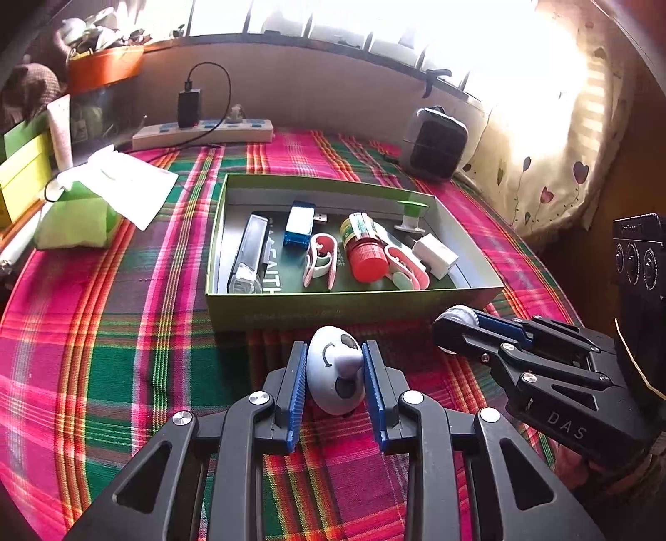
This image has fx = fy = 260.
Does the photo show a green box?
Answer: Yes
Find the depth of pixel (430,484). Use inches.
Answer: About 1.7 inches
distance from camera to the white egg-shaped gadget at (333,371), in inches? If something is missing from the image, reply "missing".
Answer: About 4.3 inches
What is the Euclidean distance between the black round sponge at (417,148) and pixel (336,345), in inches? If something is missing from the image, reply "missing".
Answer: missing
